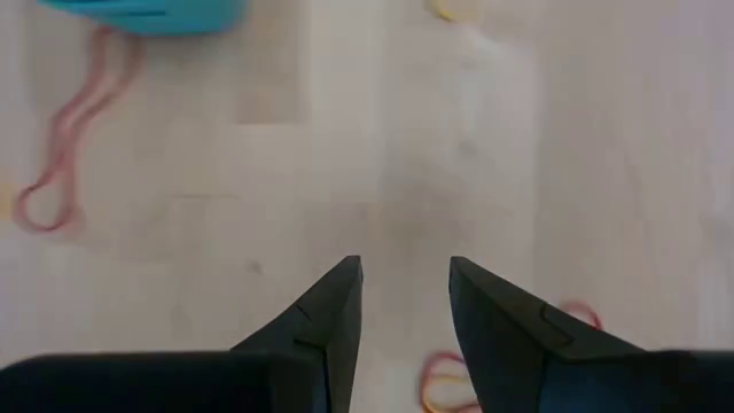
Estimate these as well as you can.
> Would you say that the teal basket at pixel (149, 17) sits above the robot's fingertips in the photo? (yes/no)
Yes.
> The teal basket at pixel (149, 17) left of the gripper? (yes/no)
Yes.
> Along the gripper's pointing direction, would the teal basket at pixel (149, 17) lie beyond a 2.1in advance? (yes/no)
Yes.
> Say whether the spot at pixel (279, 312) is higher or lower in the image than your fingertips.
Lower.
